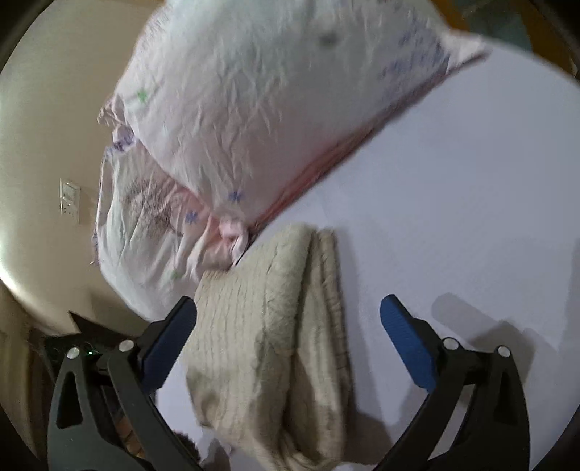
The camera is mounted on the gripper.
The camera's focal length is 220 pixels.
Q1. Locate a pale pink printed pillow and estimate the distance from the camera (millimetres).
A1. (254, 109), 194mm

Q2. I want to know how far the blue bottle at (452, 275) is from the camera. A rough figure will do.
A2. Not visible.

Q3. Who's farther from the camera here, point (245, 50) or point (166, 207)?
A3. Point (166, 207).

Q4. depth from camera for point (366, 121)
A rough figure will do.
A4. 212mm.

